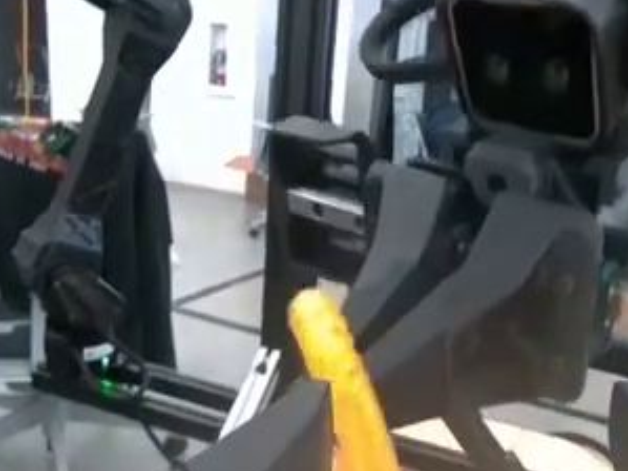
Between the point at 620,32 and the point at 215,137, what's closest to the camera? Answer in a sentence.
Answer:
I'd say the point at 620,32.
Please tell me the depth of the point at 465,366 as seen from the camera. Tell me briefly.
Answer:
About 0.162 meters.
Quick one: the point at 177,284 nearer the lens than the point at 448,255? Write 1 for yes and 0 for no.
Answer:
0
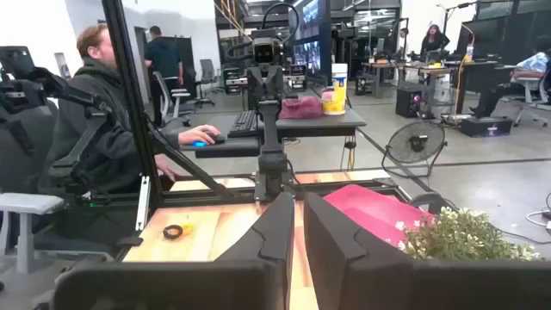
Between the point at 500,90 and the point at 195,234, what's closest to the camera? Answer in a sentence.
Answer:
I'd say the point at 195,234.
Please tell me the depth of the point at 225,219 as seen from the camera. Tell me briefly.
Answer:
About 0.767 meters.
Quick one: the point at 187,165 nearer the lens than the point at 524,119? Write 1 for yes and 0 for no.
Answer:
1
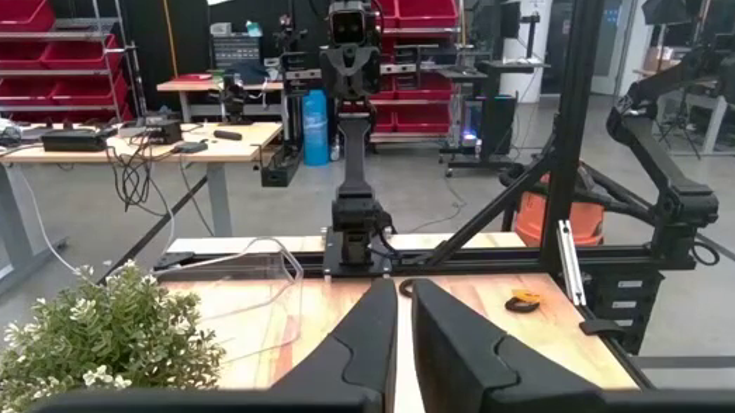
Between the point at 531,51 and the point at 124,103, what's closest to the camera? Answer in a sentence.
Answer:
I'd say the point at 531,51.
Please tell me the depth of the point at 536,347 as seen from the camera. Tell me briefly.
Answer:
About 0.652 meters.
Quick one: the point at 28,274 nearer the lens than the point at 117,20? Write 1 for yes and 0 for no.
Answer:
1
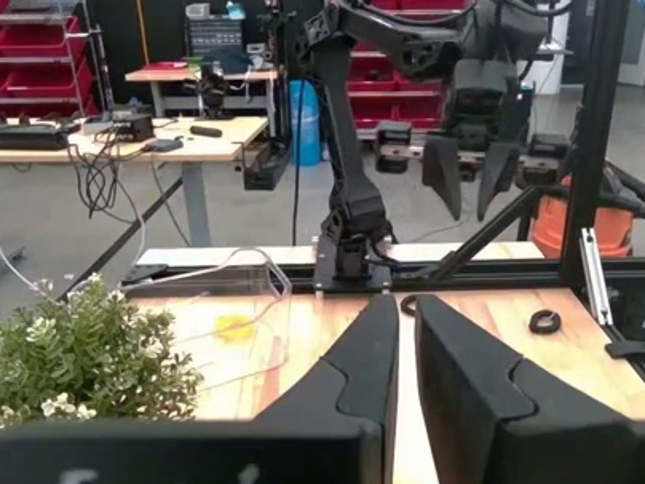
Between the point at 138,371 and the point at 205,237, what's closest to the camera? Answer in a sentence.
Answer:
I'd say the point at 138,371.
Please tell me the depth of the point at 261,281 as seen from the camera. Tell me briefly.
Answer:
About 0.879 meters.
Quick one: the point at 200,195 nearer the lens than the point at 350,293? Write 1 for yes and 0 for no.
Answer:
0
